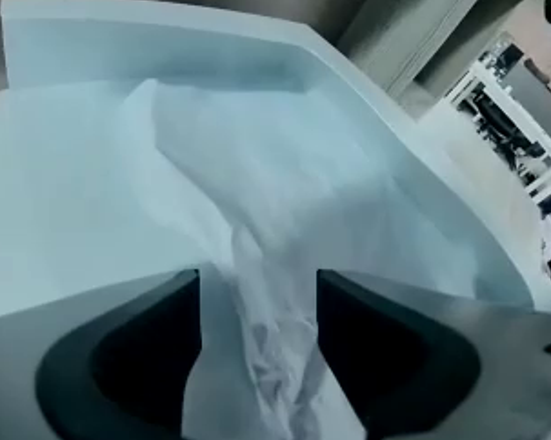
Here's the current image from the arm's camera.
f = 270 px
Operator: How big is the depth gap between the surface at column 450, row 40 and the surface at column 408, row 73?
Robot: Behind the surface at column 408, row 73, at a greater camera distance, sits the surface at column 450, row 40, by 4.2 in.
Operator: How big is the depth gap between the surface at column 486, row 111 and the surface at column 340, row 62?
Robot: Behind the surface at column 340, row 62, at a greater camera distance, sits the surface at column 486, row 111, by 76.9 in.
Operator: Estimate the camera's range to the surface at column 382, row 22.
Robot: Seen from the camera, the surface at column 382, row 22 lies at a depth of 12.0 in.
Operator: How far away does the surface at column 366, row 10 sit from the point where this was shot?
Robot: From where the picture was taken, the surface at column 366, row 10 is about 12.3 in away.
Operator: Let me know the depth of the surface at column 337, row 10.
Robot: From where the picture was taken, the surface at column 337, row 10 is about 11.9 in away.
Operator: Measure how far the surface at column 337, row 10 and the surface at column 486, row 111 are from each other.
Robot: The surface at column 486, row 111 lies at a distance from the surface at column 337, row 10 of about 108.2 in.
